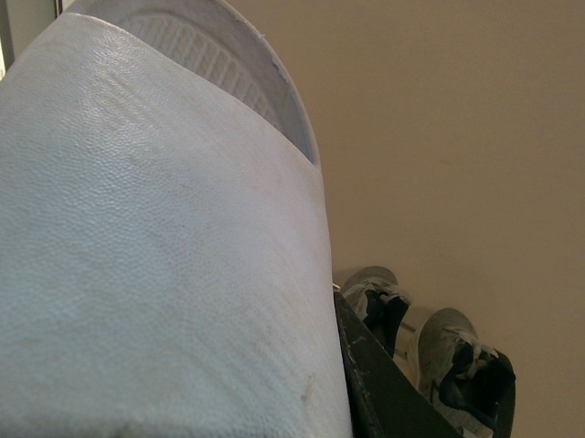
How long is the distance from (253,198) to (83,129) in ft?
0.104

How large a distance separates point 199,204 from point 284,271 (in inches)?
0.77

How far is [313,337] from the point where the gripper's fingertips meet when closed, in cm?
3.2

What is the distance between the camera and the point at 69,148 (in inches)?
2.41

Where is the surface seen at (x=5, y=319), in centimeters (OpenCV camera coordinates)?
(-4.1, 1.4, 5.1)

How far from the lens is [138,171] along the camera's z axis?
0.203ft

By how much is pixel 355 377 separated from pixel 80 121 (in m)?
0.067

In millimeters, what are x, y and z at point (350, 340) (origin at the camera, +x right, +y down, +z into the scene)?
(12, 24, 74)

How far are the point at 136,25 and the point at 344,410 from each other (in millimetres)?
97

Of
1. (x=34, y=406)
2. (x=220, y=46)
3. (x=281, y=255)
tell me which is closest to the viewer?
(x=34, y=406)

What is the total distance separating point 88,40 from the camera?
0.071 m

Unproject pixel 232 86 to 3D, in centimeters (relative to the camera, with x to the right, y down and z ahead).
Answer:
(-1.6, -3.6, 9.5)

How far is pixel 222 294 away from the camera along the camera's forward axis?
61 millimetres

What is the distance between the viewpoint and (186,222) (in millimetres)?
62

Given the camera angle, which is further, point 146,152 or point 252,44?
point 252,44

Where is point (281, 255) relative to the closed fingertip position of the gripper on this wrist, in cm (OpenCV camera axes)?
(-1.0, -1.6, -3.2)

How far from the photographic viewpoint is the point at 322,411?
2.44 inches

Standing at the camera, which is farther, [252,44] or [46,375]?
[252,44]

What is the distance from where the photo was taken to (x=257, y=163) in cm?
7.3

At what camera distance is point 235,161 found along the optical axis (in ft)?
0.228

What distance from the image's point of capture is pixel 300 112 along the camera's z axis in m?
0.101

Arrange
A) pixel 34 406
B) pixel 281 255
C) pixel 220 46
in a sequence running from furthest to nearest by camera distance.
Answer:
pixel 220 46 → pixel 281 255 → pixel 34 406

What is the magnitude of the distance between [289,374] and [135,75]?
6.3cm

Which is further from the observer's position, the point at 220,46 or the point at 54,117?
the point at 220,46
